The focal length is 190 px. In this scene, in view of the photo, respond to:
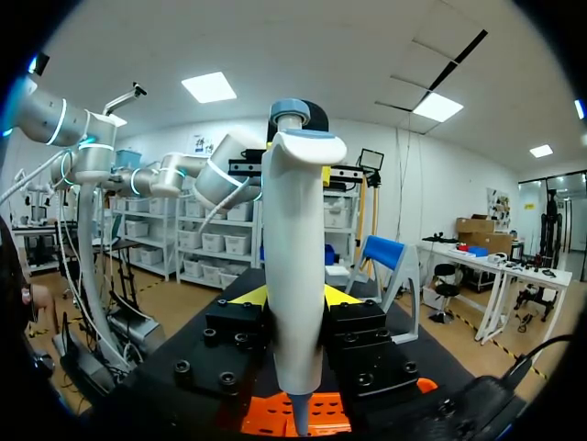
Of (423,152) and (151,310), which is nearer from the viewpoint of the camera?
(151,310)

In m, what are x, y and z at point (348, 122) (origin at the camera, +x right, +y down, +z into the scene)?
(0.811, -1.447, 2.738)

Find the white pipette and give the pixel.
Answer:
(294, 275)

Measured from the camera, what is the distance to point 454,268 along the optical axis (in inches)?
66.59

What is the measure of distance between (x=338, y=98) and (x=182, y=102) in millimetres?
2265

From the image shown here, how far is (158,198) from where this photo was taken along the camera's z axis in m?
2.260

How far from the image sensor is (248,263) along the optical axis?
2.514m

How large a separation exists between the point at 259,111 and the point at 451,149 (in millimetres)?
3540

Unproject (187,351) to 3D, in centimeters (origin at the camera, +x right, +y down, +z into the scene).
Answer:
(-25.0, 31.1, 30.4)

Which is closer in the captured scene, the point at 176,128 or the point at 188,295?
the point at 188,295

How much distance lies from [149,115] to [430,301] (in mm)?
5123

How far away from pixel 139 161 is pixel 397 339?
4.239m

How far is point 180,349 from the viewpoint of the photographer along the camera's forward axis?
29.9 cm

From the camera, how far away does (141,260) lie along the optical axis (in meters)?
2.381

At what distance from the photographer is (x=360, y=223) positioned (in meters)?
2.054

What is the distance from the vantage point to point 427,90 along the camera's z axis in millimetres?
1543

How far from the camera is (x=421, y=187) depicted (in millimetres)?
2683

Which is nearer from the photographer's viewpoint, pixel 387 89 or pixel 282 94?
pixel 387 89
